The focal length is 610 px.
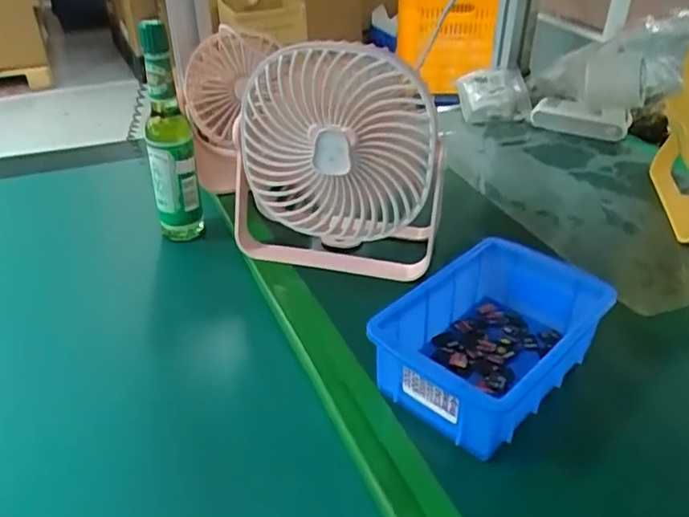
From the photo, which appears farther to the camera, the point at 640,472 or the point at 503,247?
the point at 503,247

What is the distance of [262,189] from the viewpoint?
1.603 feet

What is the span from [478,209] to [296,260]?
1.170ft

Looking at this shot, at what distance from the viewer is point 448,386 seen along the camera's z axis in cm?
32.3

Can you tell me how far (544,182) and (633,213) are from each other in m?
0.092

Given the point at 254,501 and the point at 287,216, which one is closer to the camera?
the point at 287,216

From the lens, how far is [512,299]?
42.5 cm

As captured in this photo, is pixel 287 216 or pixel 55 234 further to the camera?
pixel 55 234

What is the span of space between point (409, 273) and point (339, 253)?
0.060 meters

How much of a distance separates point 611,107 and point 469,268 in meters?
0.382

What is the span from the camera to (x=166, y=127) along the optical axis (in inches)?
19.48

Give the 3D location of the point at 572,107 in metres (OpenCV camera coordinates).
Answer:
(0.261, -0.173, 0.696)

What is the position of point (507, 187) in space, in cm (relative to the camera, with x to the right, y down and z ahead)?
(17.6, -7.7, 65.4)

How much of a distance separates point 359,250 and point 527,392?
0.737 feet

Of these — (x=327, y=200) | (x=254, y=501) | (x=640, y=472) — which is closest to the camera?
(x=640, y=472)

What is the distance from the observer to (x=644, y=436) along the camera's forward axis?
35.6cm

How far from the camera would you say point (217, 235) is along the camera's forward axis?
54.9 centimetres

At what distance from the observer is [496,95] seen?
737mm

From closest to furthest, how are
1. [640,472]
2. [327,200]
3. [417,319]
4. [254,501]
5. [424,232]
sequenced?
[640,472]
[417,319]
[327,200]
[424,232]
[254,501]

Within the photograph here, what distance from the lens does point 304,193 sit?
1.577ft

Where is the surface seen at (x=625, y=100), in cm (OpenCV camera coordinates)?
(31.1, -17.5, 67.3)

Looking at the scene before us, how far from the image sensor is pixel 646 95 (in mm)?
695

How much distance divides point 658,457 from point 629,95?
0.459 metres
